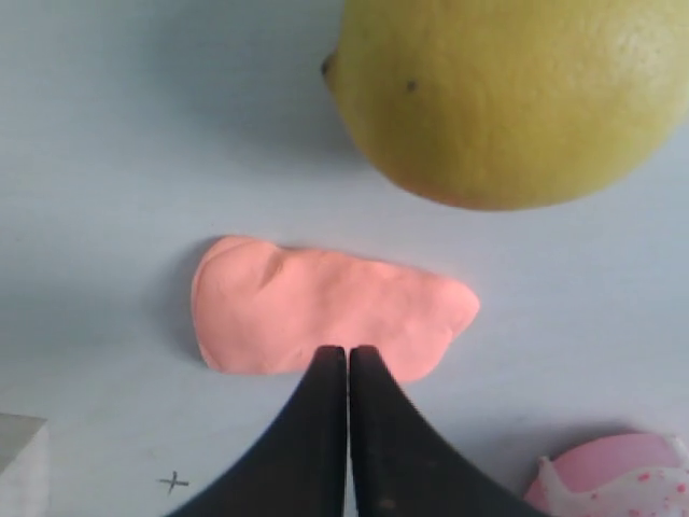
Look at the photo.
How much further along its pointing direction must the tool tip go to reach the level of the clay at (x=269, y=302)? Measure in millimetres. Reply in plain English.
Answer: About 34 mm, forward only.
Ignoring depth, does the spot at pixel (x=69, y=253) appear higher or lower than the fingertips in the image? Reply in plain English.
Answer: The spot at pixel (x=69, y=253) is higher in the image.
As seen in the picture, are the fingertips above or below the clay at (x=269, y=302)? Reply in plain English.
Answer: The fingertips appear below the clay at (x=269, y=302) in the picture.
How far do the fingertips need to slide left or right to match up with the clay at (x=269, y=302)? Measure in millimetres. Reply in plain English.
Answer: 22 mm to the left or so.
